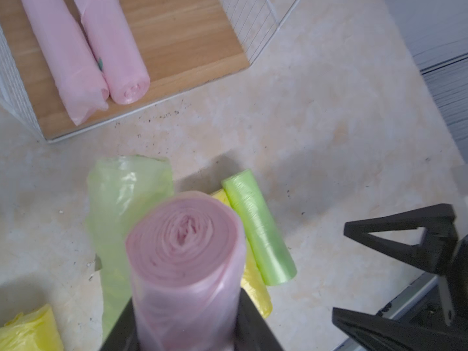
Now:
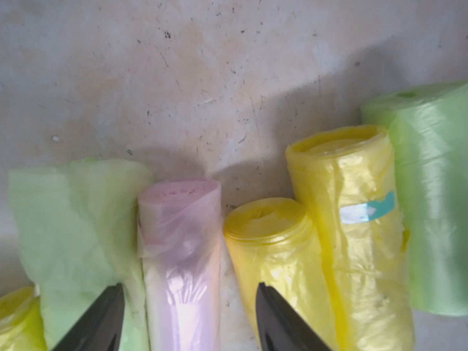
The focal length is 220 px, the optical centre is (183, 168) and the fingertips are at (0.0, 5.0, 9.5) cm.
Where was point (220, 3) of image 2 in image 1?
[147, 142]
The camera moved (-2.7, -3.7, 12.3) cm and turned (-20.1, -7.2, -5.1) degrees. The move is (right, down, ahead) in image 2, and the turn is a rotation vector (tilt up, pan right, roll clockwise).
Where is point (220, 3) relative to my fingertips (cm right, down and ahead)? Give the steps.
Match in image 1: (147, 142)
Lens distortion: small, but non-square pixels can throw off triangulation
Depth by eye ≈ 12.7 cm
Right of the camera ≈ 2.1 cm
Down from the camera ≈ -8.9 cm
Offset = (right, down, depth) − fingertips = (2.1, -8.9, 12.7) − (0.0, 5.0, 9.5) = (2.1, -13.9, 3.2) cm
If I closed now, would that point be between the fingertips? no
